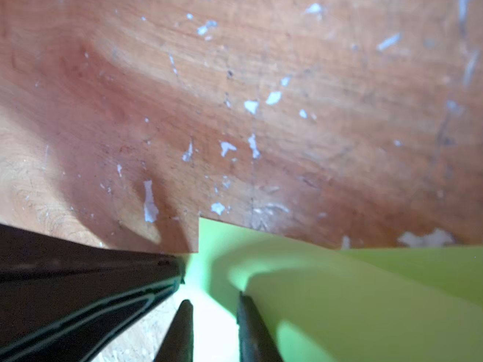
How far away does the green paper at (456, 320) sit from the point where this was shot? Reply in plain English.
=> From the lens, the green paper at (456, 320) is about 6.6 centimeters away.
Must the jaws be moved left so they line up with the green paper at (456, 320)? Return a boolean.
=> false
